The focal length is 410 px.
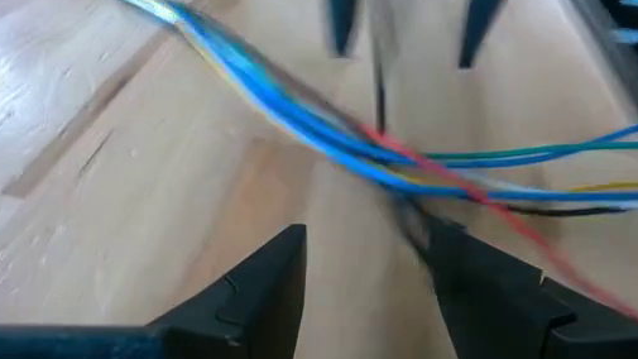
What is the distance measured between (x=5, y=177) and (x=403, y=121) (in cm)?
14.8

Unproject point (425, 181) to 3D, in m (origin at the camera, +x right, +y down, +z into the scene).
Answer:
(0.039, 0.001, 0.151)

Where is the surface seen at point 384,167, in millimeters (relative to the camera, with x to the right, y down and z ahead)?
(25, -5, 153)

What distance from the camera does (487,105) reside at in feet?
0.61

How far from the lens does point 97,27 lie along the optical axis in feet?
0.69

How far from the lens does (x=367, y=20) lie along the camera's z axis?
23.5 centimetres

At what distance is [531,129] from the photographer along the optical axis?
0.18 m

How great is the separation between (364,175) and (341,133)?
0.02 m

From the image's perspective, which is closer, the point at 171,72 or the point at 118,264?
the point at 118,264

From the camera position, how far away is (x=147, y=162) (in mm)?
149

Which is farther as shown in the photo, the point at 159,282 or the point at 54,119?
the point at 54,119

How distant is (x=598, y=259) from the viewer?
0.13 meters

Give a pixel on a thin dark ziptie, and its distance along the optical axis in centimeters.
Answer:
(379,81), 19.4 centimeters

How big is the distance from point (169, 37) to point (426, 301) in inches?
6.92

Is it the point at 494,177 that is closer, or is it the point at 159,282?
the point at 159,282

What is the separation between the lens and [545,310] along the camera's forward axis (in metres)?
0.06

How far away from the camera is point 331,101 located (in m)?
0.18

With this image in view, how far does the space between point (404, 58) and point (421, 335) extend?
144 millimetres
